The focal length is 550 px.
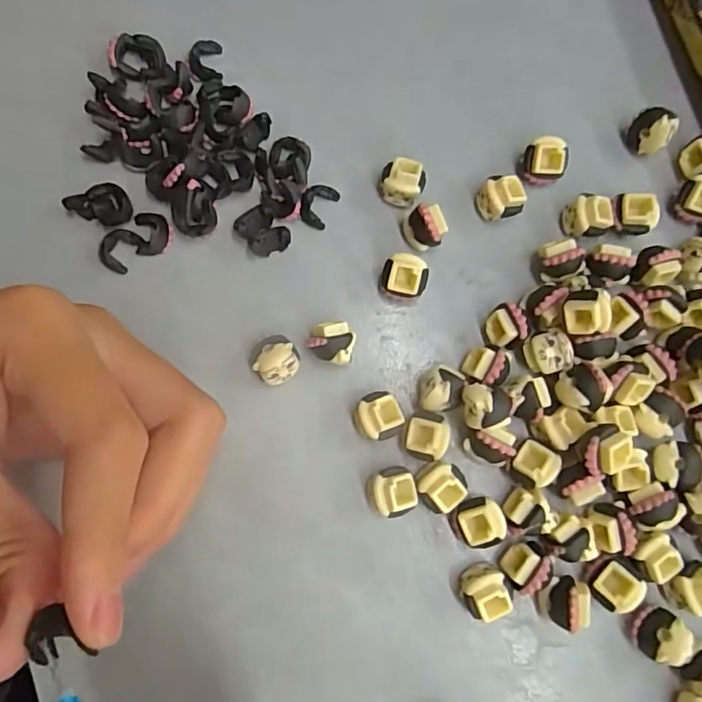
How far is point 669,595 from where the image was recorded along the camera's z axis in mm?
186

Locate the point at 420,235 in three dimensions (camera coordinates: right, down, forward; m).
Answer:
(0.025, -0.042, 0.198)

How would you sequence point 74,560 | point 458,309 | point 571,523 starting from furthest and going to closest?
point 458,309
point 571,523
point 74,560

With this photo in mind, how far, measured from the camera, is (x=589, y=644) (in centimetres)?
18.9

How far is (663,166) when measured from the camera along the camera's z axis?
0.717 feet

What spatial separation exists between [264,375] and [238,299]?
0.113 feet

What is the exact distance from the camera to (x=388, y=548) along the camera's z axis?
0.623 feet

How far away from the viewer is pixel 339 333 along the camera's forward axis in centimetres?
18.8

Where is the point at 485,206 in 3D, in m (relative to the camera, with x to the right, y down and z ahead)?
(0.051, -0.055, 0.207)

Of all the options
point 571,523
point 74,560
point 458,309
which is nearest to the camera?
point 74,560

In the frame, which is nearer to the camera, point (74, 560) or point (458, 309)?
point (74, 560)

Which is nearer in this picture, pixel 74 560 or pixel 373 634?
pixel 74 560

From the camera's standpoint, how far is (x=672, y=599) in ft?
0.610

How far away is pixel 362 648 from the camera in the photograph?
183 millimetres

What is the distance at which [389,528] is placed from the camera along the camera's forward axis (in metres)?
0.191

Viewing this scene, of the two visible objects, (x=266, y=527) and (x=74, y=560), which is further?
(x=266, y=527)

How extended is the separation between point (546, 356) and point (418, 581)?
0.291 feet

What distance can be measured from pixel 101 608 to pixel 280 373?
0.091 metres

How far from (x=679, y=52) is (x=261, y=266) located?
193 millimetres

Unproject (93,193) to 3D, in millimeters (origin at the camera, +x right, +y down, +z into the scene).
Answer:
(-94, -57, 200)

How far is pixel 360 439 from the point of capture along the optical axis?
0.196 m

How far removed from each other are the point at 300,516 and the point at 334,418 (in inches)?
1.40

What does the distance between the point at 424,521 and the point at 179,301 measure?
11.9 centimetres
